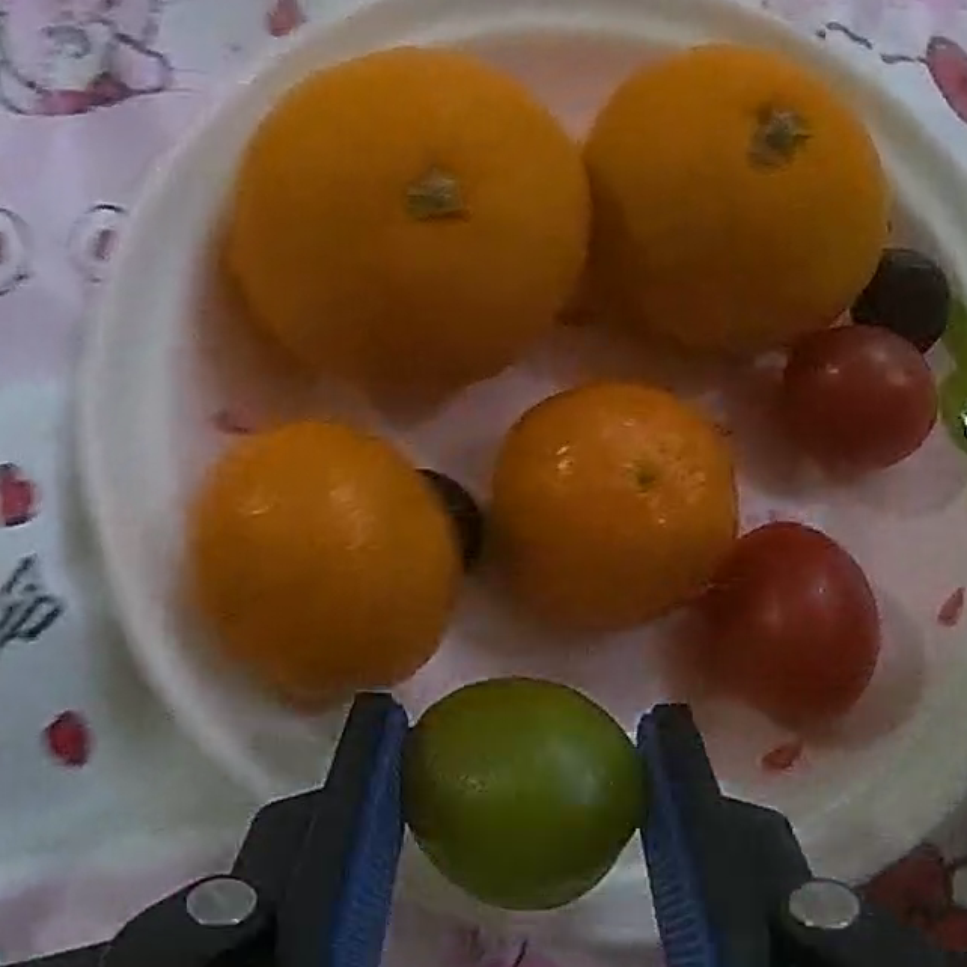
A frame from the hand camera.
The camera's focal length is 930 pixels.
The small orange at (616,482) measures 4.1 cm across.
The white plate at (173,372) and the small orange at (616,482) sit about 8.0 cm from each other.
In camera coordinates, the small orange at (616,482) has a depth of 14.8 cm.
